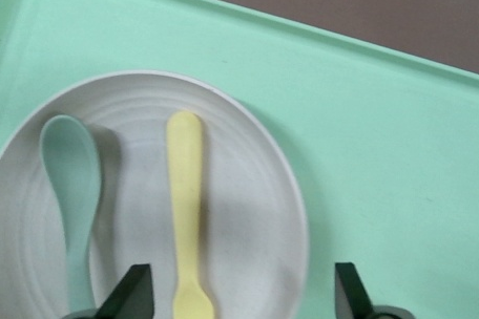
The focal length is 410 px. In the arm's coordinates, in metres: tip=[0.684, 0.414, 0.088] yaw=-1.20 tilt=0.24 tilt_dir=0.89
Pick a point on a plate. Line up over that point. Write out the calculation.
Plate: pixel (254, 260)
Spot straight below the gripper: (268, 241)
Offset right in the image ≈ -0.008 m
Offset up in the image ≈ -0.011 m
Image right, in the arm's axes = (cos(yaw), sin(yaw)) = (cos(-1.20), sin(-1.20)) = (0.362, -0.932)
Image up, in the arm's axes = (-sin(yaw), cos(yaw)) = (0.932, 0.362)
Move = offset right × image right + offset up × image up = -0.008 × (0.362, -0.932) + (-0.011) × (0.932, 0.362) = (-0.013, 0.003) m
Target = tip + move = (0.684, 0.414) + (-0.013, 0.003) = (0.671, 0.417) m
Length of the move = √((-0.013)² + 0.003²) = 0.013 m
Already lined up (within 0.02 m)? 0.013 < 0.02, so yes
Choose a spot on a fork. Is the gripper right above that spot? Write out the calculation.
Fork: pixel (191, 303)
Spot straight below the gripper: (268, 241)
Offset right in the image ≈ -0.046 m
Offset up in the image ≈ -0.035 m
Image right, in the arm's axes = (cos(yaw), sin(yaw)) = (cos(-1.20), sin(-1.20)) = (0.362, -0.932)
Image up, in the arm's axes = (-sin(yaw), cos(yaw)) = (0.932, 0.362)
Move = offset right × image right + offset up × image up = -0.046 × (0.362, -0.932) + (-0.035) × (0.932, 0.362) = (-0.049, 0.030) m
Target = tip + move = (0.684, 0.414) + (-0.049, 0.030) = (0.635, 0.444) m
Length of the move = √((-0.049)² + 0.030²) = 0.057 m
Lined up (within 0.02 m)? 0.057 ≥ 0.02, so no
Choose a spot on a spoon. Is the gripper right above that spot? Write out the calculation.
Spoon: pixel (70, 156)
Spot straight below the gripper: (268, 241)
Offset right in the image ≈ -0.119 m
Offset up in the image ≈ 0.054 m
Image right, in the arm's axes = (cos(yaw), sin(yaw)) = (cos(-1.20), sin(-1.20)) = (0.362, -0.932)
Image up, in the arm's axes = (-sin(yaw), cos(yaw)) = (0.932, 0.362)
Move = offset right × image right + offset up × image up = -0.119 × (0.362, -0.932) + 0.054 × (0.932, 0.362) = (0.007, 0.130) m
Target = tip + move = (0.684, 0.414) + (0.007, 0.130) = (0.691, 0.544) m
Length of the move = √(0.007² + 0.130²) = 0.130 m
Lined up (within 0.02 m)? 0.130 ≥ 0.02, so no
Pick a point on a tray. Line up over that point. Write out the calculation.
Tray: pixel (439, 172)
Spot straight below the gripper: (268, 241)
Offset right in the image ≈ 0.103 m
Offset up in the image ≈ 0.041 m
Image right, in the arm's axes = (cos(yaw), sin(yaw)) = (cos(-1.20), sin(-1.20)) = (0.362, -0.932)
Image up, in the arm's axes = (-sin(yaw), cos(yaw)) = (0.932, 0.362)
Move = offset right × image right + offset up × image up = 0.103 × (0.362, -0.932) + 0.041 × (0.932, 0.362) = (0.075, -0.081) m
Target = tip + move = (0.684, 0.414) + (0.075, -0.081) = (0.759, 0.333) m
Length of the move = √(0.075² + (-0.081)²) = 0.110 m
Already lined up (within 0.02 m)? 0.110 ≥ 0.02, so no
